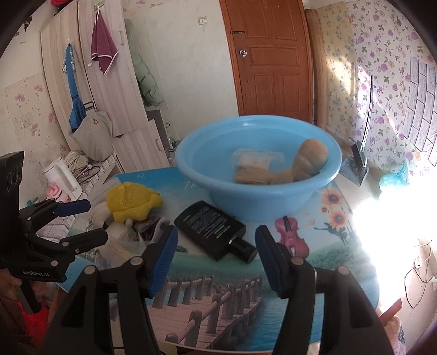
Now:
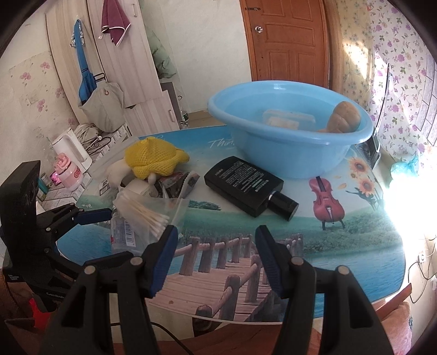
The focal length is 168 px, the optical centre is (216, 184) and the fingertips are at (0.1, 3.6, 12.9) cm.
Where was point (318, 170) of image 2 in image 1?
[284, 211]
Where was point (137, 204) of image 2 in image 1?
[116, 245]
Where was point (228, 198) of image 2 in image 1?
[194, 242]
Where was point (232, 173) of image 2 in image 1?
[198, 219]
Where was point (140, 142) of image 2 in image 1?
[118, 187]
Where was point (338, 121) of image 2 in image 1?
[301, 162]
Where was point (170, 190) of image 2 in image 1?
[144, 234]
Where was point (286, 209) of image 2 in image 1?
[246, 253]
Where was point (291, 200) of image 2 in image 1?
[249, 245]
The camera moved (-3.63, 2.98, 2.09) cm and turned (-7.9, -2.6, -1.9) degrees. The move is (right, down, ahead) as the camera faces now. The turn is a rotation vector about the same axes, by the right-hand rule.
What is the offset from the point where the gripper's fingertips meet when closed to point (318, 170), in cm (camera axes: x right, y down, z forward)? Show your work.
Match in image 1: (284, 211)
Lens distortion: too large to triangulate
Estimated depth ≈ 18.6 cm
Right of the camera ≈ 13.1 cm
Down from the camera ≈ -1.8 cm
From the fingertips = (right, down, depth) - fingertips = (13.1, -1.8, 18.6) - (0.1, 3.6, 12.9) = (13.0, -5.4, 5.7) cm
Between the fingers? no
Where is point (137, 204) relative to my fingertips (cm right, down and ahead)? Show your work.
Match in image 1: (116, 245)
Lens distortion: too large to triangulate
Estimated depth ≈ 18.5 cm
Right of the camera ≈ -9.5 cm
Down from the camera ≈ 2.4 cm
From the fingertips = (right, down, depth) - fingertips = (-9.5, 2.4, 18.5) - (0.1, 3.6, 12.9) = (-9.6, -1.2, 5.6) cm
Between the fingers? no
